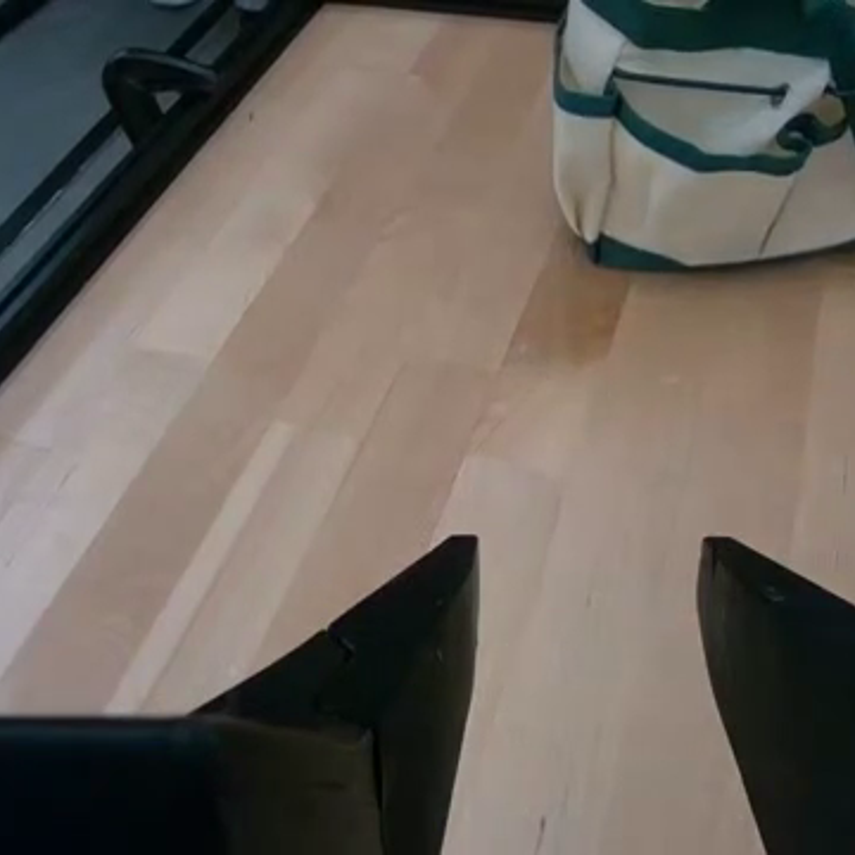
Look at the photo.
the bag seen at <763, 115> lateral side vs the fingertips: right
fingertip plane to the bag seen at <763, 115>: 237 millimeters
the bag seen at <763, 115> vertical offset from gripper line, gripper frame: up: 71 millimeters
